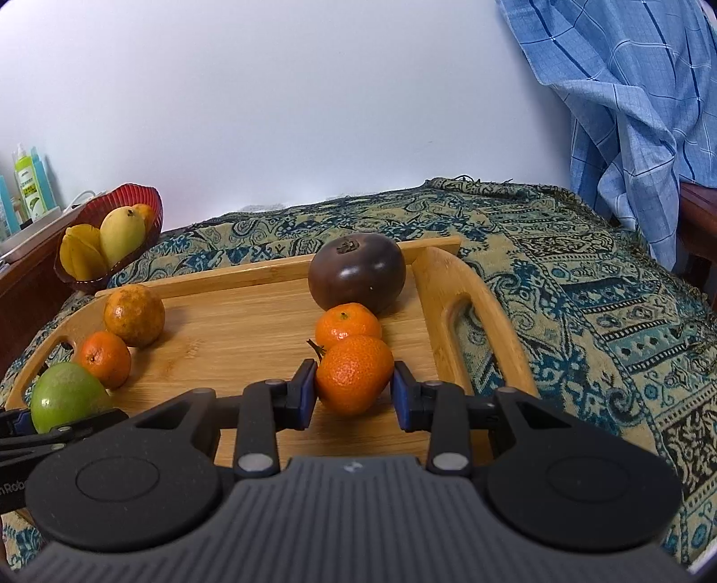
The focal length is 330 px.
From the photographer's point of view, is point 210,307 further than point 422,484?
Yes

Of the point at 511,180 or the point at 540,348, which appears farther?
the point at 511,180

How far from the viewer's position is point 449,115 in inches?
21.07

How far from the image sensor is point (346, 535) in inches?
1.55

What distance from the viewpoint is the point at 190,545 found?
3.3 centimetres

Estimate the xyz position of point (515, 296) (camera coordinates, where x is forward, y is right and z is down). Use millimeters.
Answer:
(227, 118, 8)

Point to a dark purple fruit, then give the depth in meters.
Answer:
(357, 271), 0.203 meters

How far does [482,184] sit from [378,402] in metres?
0.41

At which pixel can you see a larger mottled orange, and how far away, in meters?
(134, 314), 0.211 meters

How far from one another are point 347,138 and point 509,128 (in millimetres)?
312

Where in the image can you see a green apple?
(66, 395)

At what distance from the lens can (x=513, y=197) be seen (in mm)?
429

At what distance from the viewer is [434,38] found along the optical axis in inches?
18.04

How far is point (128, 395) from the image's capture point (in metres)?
0.19

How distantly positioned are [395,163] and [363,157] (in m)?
0.06

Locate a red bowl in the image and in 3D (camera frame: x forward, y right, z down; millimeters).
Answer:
[148, 202], at (461, -342, -139)

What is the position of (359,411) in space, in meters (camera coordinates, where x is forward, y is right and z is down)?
(0.125, 0.001, 0.049)

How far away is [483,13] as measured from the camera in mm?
420

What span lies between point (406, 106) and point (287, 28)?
0.26 metres

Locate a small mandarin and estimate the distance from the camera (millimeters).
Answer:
(354, 379), 122 millimeters

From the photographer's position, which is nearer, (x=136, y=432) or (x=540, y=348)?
(x=136, y=432)

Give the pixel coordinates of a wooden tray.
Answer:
(233, 323)

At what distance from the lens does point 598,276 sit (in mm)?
241
